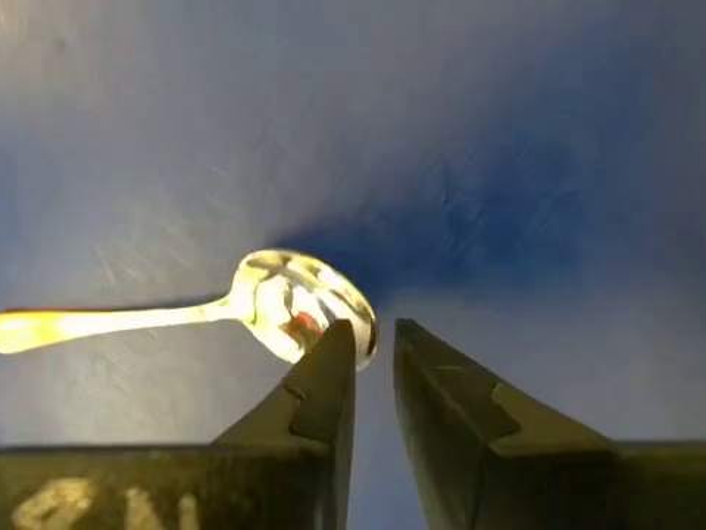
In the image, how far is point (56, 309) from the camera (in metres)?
0.15

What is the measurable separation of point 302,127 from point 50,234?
92mm

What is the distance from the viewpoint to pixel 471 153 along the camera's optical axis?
9.7 centimetres

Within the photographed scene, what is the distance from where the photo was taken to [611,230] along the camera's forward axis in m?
0.09

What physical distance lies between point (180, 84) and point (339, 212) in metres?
0.05

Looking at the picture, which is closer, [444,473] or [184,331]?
[444,473]

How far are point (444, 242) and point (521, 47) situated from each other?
0.130 ft

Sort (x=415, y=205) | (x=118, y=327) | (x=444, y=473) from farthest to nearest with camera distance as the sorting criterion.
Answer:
(x=118, y=327) → (x=415, y=205) → (x=444, y=473)

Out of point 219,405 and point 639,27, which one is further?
point 219,405

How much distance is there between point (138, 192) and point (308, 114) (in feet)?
0.18

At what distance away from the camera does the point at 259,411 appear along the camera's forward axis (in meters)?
0.06

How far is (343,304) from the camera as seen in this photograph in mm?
112

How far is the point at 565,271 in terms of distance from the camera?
99 millimetres

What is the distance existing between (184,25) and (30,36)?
51 millimetres

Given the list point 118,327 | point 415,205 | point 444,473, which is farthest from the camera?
point 118,327

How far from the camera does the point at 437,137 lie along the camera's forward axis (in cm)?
9.8

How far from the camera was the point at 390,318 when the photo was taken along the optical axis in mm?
114

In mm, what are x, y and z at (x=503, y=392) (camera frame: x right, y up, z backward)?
(23, -19, -73)

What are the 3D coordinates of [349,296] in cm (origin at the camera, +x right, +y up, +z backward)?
(-0.1, -0.7, -11.2)

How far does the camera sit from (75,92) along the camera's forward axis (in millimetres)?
124

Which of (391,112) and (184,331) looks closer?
(391,112)

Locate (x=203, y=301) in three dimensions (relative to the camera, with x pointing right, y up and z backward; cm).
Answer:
(-4.1, -1.0, -12.9)

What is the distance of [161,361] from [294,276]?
0.06 m
